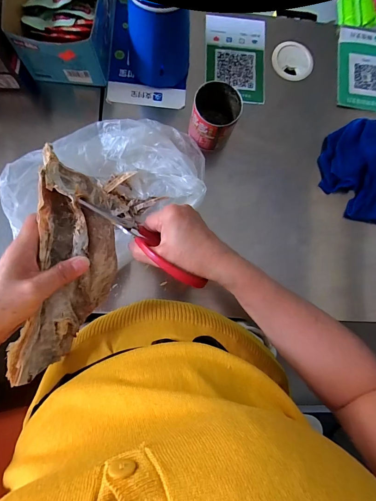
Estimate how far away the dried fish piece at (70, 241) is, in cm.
29.3
